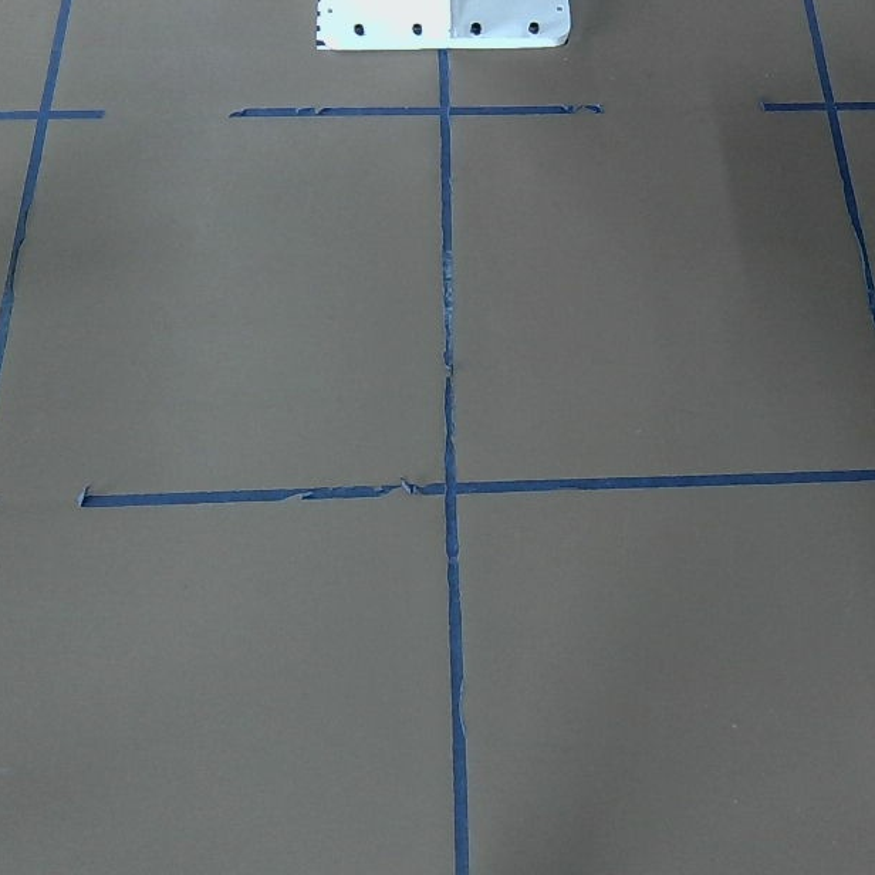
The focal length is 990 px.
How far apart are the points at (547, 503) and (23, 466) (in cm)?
44.1
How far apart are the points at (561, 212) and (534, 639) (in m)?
0.406
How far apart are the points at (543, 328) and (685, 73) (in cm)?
33.7
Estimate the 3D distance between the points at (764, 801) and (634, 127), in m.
0.633
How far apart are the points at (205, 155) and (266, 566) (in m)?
0.417
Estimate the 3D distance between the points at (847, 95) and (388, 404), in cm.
57.9
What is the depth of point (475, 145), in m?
0.978
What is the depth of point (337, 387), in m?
0.875
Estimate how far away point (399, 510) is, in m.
0.826
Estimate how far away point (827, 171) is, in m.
0.989
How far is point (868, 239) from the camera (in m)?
0.959
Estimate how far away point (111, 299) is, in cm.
89.0
